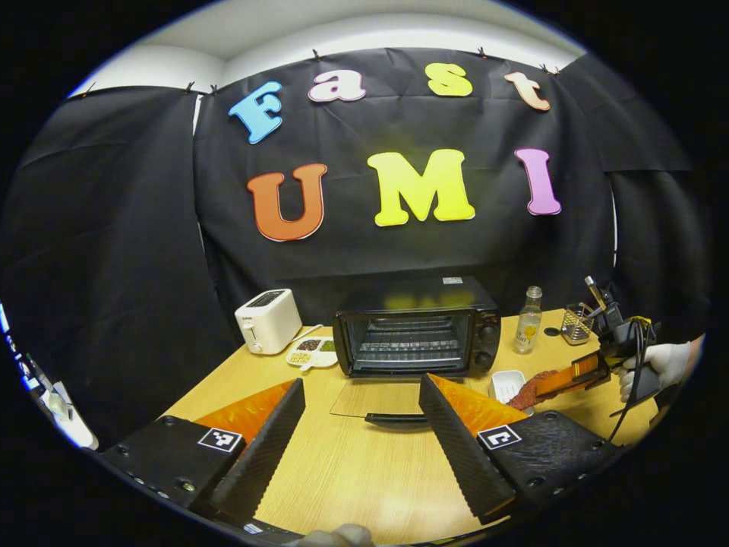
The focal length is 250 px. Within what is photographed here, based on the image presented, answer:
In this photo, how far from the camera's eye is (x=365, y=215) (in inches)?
29.95

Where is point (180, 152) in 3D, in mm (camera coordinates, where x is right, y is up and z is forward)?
(-710, 540, 617)

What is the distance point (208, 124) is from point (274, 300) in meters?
0.898

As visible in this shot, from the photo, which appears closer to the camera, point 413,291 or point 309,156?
point 413,291

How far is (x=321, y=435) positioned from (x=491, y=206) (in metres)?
0.845

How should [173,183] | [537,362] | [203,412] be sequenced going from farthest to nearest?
[173,183] → [537,362] → [203,412]

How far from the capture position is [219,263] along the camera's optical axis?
2.686 feet

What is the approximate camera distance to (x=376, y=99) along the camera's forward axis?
65.2 centimetres

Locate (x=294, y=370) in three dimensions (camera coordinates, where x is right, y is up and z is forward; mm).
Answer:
(-175, -273, 543)

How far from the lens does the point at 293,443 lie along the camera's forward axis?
31.1 centimetres

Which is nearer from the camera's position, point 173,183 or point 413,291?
point 413,291

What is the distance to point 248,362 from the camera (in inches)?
22.93

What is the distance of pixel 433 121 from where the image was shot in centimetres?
65.9

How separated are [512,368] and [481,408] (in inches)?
18.51

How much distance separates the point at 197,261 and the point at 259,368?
1.691ft

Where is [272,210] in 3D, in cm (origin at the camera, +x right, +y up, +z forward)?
(-32.0, 24.9, 77.5)

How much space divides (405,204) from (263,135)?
0.607 metres

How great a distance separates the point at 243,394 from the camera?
0.443 meters

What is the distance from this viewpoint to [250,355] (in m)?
0.619

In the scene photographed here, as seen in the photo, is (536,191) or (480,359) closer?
(480,359)

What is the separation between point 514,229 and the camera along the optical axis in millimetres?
693

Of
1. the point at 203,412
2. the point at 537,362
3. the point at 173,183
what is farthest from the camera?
the point at 173,183

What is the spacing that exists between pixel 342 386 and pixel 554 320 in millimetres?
665
